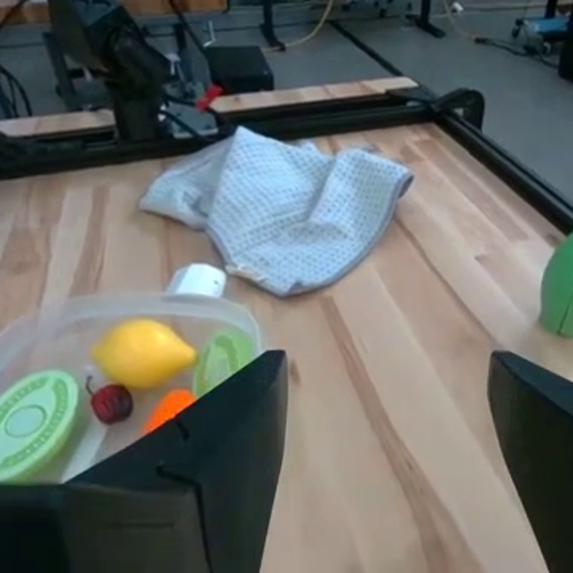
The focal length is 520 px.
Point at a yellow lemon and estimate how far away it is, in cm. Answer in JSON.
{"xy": [140, 352], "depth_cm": 31.4}
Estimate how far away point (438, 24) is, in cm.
458.3
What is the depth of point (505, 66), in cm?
374.8
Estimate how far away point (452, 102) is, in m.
0.681
